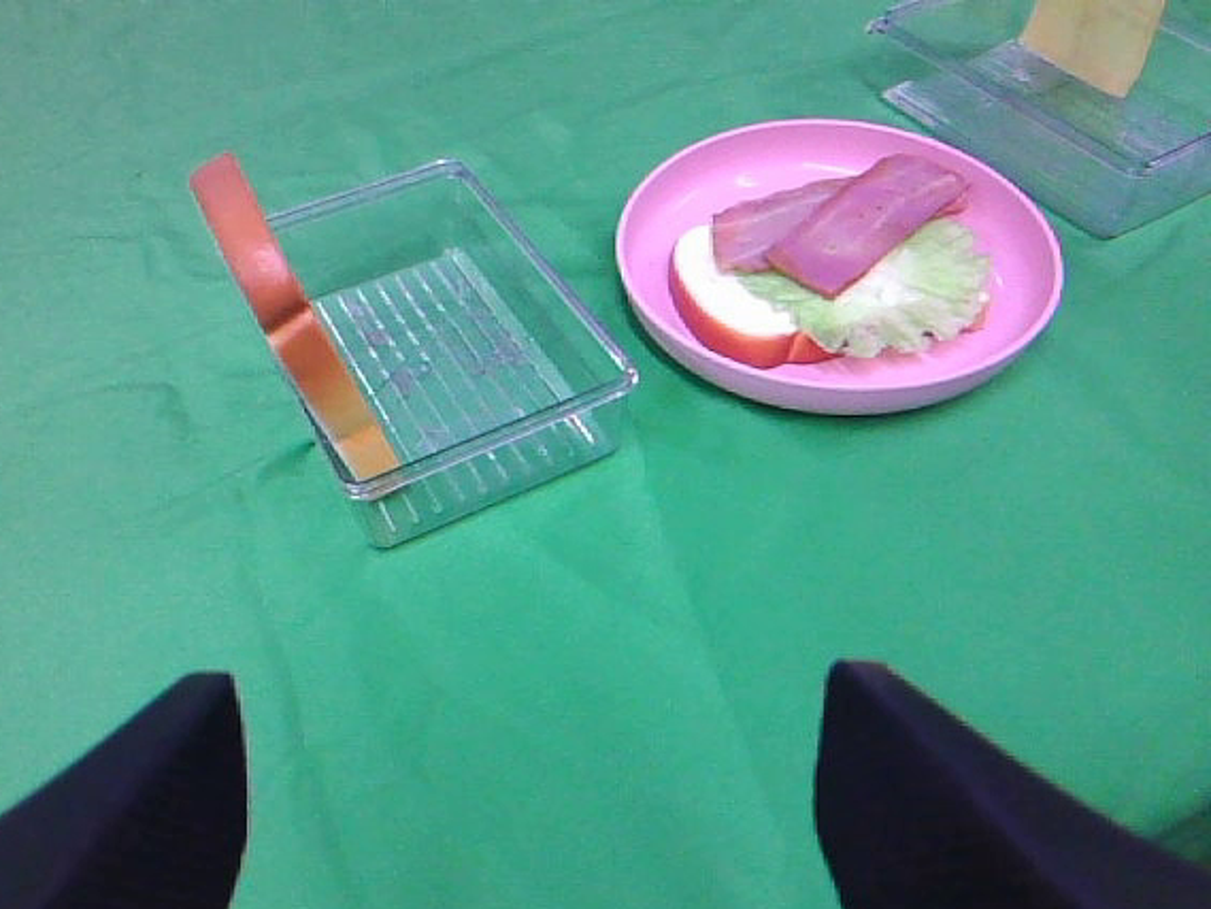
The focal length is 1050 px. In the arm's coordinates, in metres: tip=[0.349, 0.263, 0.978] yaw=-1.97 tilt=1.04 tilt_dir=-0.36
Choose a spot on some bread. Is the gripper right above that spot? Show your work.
Bread: at (718, 305)
Where the gripper would land: below the picture
Offset right in the picture: about 0.082 m
Offset up in the picture: about 0.322 m
Picture right, in the arm's axes = (cos(yaw), sin(yaw)) = (cos(-1.97), sin(-1.97)) = (-0.389, -0.921)
Picture up, in the arm's axes = (-sin(yaw), cos(yaw)) = (0.921, -0.389)
Move = offset right * picture right + offset up * picture up = 0.082 * (-0.389, -0.921) + 0.322 * (0.921, -0.389) = (0.265, -0.201) m
New position = tip + move = (0.349, 0.263) + (0.265, -0.201) = (0.614, 0.062) m
Distance to move = sqrt(0.265^2 + (-0.201)^2) = 0.333 m
Lined up (within 0.02 m)? 0.333 >= 0.02, so no
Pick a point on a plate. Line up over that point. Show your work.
Plate: at (850, 388)
Where the gripper would land: below the picture
Offset right in the picture: about 0.132 m
Offset up in the picture: about 0.261 m
Picture right, in the arm's axes = (cos(yaw), sin(yaw)) = (cos(-1.97), sin(-1.97)) = (-0.389, -0.921)
Picture up, in the arm's axes = (-sin(yaw), cos(yaw)) = (0.921, -0.389)
Move = offset right * picture right + offset up * picture up = 0.132 * (-0.389, -0.921) + 0.261 * (0.921, -0.389) = (0.189, -0.223) m
New position = tip + move = (0.349, 0.263) + (0.189, -0.223) = (0.538, 0.040) m
Distance to move = sqrt(0.189^2 + (-0.223)^2) = 0.292 m
Lined up before moving (within 0.02 m)? 0.292 >= 0.02, so no
